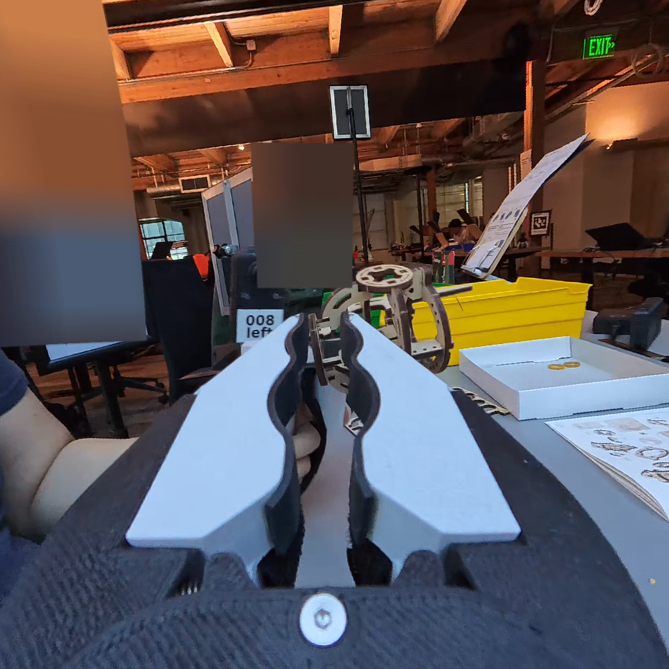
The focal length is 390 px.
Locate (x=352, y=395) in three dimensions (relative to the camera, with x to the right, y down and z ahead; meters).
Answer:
(0.005, 0.018, 0.109)

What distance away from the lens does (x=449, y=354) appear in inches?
6.01

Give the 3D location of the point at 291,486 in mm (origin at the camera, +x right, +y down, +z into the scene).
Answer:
(-8, 30, 74)

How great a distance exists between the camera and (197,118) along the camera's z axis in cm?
492.7

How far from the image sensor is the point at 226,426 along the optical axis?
0.276 ft

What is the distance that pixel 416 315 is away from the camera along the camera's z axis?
22.28 inches

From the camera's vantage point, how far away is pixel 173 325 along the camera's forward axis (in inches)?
54.27

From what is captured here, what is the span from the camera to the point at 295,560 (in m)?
0.250

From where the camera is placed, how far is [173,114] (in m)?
4.911

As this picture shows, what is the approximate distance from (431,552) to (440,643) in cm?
1.4

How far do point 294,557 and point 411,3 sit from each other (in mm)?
5673

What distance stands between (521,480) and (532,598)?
2.2cm

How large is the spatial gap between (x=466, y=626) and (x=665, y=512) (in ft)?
0.977

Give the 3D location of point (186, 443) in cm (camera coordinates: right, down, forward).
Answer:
(-3.1, 2.3, 8.0)

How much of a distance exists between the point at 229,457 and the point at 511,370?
0.562 metres

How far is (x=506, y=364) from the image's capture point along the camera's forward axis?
0.588m

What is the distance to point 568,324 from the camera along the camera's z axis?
605mm

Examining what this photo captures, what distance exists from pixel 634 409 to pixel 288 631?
48.3 centimetres
